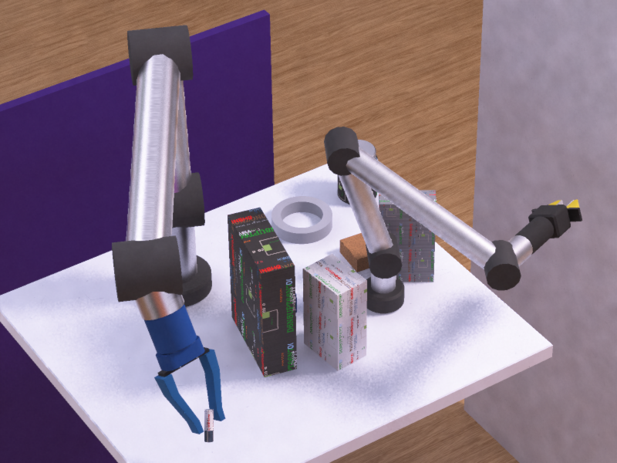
When the spot at pixel (146, 366) and the spot at pixel (363, 35) are compared by distance to the camera, the closer is the spot at pixel (146, 366).
In this image, the depth of the spot at pixel (330, 289) is roughly 3.38 metres.
The distance from the camera to the spot at pixel (6, 360) exceeds that to the spot at pixel (153, 72) by 0.72 metres.
The real-world distance between the box at (262, 292) and the spot at pixel (6, 360) is approximately 0.91 metres.
The battery at (208, 425) lies at roughly 3.25 metres from the camera.
